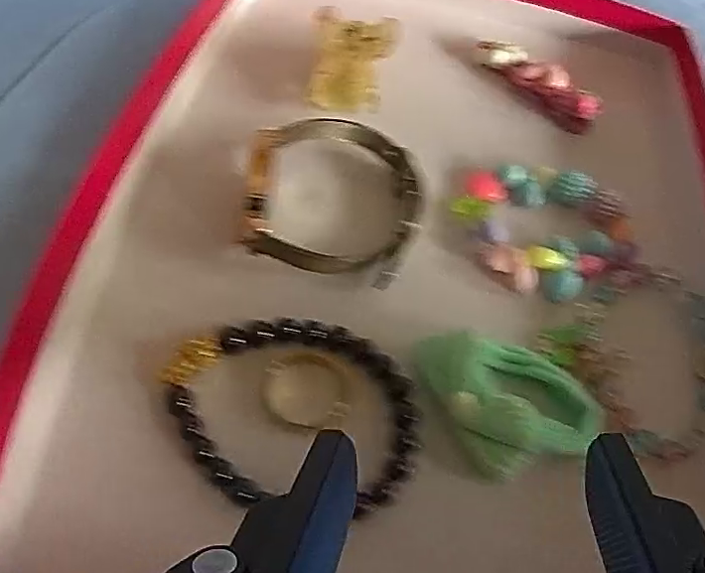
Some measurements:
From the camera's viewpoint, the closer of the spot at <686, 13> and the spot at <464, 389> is the spot at <464, 389>.
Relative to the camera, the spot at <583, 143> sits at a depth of 232 millimetres.
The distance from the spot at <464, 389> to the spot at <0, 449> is 126 millimetres.
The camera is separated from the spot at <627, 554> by 80 millimetres.
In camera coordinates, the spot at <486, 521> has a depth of 152 millimetres.
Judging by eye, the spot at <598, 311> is 188 millimetres from the camera.
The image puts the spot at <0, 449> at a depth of 137 millimetres.
